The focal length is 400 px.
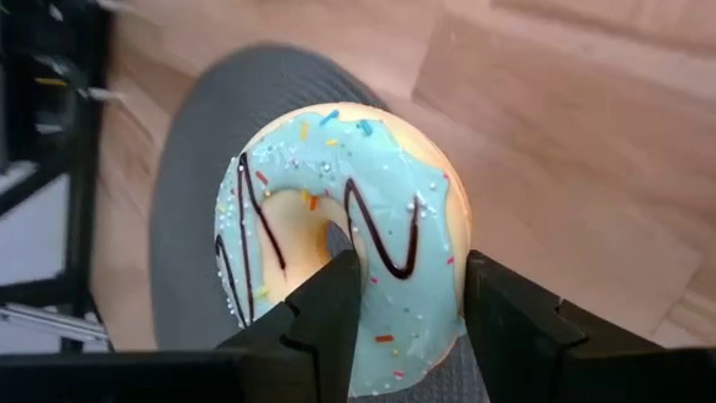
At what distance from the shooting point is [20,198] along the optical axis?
0.538 metres

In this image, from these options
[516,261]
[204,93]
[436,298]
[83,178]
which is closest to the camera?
[436,298]

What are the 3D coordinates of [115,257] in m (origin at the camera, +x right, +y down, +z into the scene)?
(-0.303, 0.070, 0.516)

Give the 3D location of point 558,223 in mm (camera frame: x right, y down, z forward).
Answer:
(68, 7, 134)

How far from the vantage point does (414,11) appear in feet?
0.561

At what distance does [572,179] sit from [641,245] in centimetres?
2.8

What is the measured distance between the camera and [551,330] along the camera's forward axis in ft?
0.203

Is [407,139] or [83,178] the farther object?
[83,178]

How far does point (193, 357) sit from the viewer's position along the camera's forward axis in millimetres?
36

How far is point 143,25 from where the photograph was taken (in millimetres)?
408

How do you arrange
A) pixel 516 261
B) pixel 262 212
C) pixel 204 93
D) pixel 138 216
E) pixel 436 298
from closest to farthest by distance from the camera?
pixel 436 298
pixel 262 212
pixel 516 261
pixel 204 93
pixel 138 216

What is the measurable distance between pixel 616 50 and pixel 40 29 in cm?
56.8

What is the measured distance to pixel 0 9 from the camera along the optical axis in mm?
436

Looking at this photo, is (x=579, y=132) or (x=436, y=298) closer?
(x=436, y=298)

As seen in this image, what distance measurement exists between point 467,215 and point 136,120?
433mm

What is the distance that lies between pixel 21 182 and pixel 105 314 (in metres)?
0.203

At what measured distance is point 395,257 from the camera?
0.312ft

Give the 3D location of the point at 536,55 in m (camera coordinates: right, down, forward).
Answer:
(0.062, -0.051, 0.135)

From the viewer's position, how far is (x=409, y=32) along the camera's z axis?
173 mm

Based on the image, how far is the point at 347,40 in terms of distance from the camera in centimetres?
20.1

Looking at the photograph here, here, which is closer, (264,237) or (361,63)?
(264,237)

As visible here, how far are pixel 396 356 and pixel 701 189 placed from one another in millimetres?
95

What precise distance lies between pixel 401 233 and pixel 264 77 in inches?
7.55
